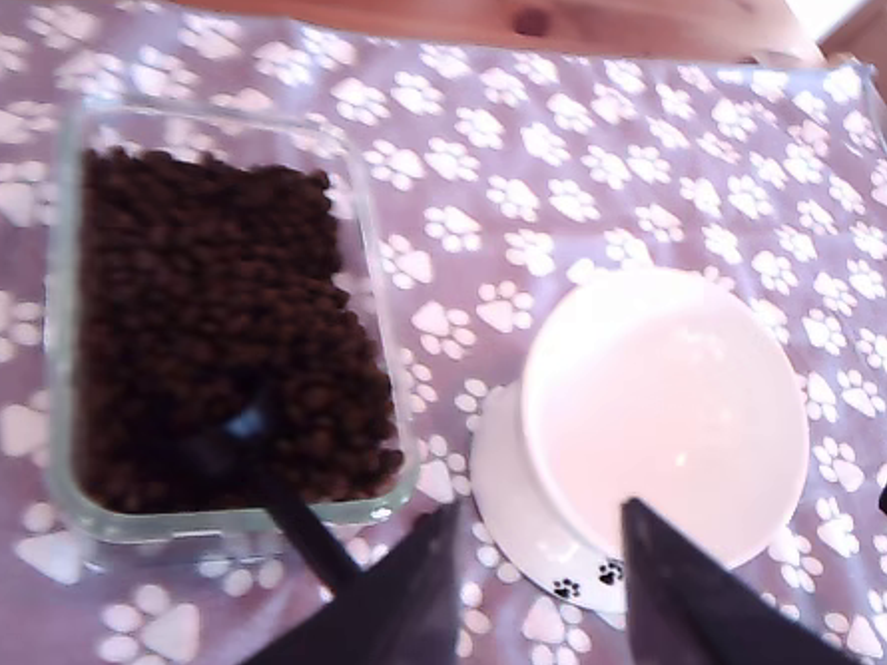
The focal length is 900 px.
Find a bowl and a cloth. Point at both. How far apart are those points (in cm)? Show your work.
Bowl: at (658, 397), depth ≈ 41.0 cm
Cloth: at (529, 172), depth ≈ 53.5 cm
Gap across the image ≈ 13.7 cm
Depth gap = 53.5 − 41.0 = 12.5 cm
Distance = √(gap across the image² + depth gap²) = √(13.7² + 12.5²) = 18.5 cm
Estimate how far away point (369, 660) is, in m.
0.087
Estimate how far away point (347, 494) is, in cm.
30.8
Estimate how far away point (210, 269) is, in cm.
35.5
